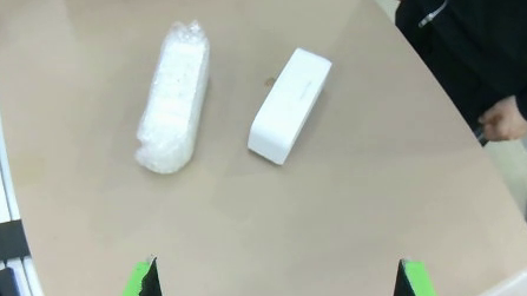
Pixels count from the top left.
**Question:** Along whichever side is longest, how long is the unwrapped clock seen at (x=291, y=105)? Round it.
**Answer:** Approx. 14 cm

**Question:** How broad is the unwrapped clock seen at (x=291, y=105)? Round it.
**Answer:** Approx. 5 cm

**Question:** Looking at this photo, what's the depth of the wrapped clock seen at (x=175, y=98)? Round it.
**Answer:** Approx. 45 cm

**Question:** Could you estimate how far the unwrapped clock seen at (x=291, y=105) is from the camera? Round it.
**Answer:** Approx. 47 cm

